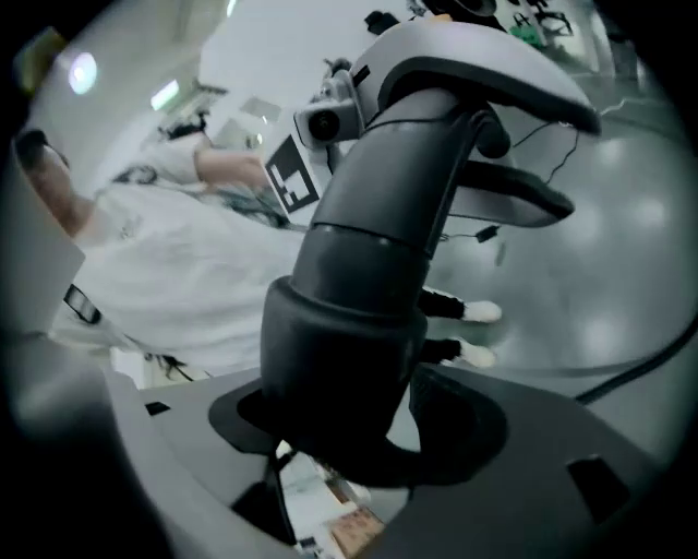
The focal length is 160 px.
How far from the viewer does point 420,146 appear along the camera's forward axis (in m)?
0.088

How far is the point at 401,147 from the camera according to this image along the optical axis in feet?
0.294

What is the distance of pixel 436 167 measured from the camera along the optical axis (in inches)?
3.58

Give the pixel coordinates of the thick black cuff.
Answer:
(349, 351)
